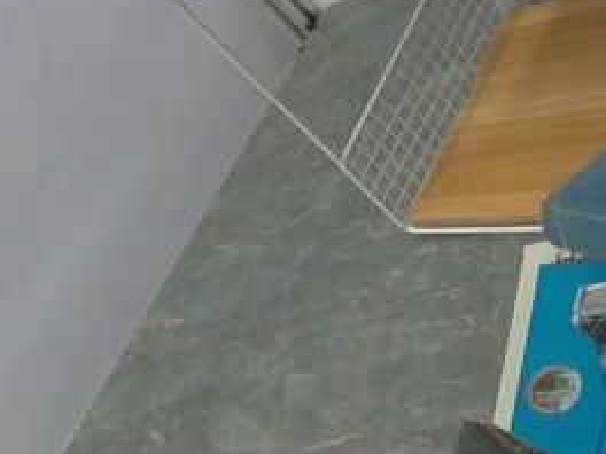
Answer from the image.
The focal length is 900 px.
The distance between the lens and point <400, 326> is 59.8cm.
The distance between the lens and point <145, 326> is 83.5cm.
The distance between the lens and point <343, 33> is 90.7cm.
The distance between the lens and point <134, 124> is 91.2cm.
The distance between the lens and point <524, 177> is 58.5cm.
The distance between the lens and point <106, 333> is 90.3cm.
